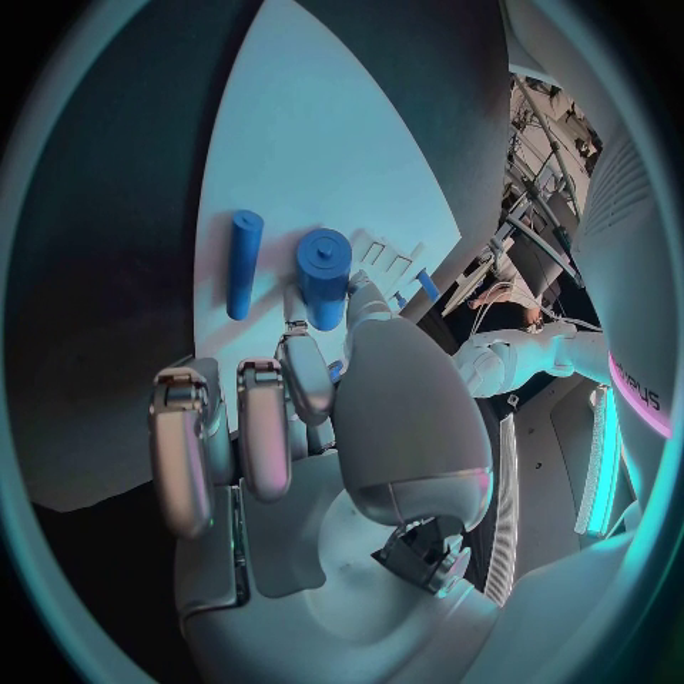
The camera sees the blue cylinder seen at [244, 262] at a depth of 3 inches.
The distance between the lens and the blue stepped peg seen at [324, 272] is 4 inches.
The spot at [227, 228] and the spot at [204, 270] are 1 inch apart.
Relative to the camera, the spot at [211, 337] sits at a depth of 5 inches.
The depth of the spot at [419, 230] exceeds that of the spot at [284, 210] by 4 inches.
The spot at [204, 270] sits 3 inches from the camera.
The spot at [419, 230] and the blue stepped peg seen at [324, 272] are 6 inches apart.
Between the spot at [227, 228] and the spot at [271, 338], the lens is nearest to the spot at [227, 228].
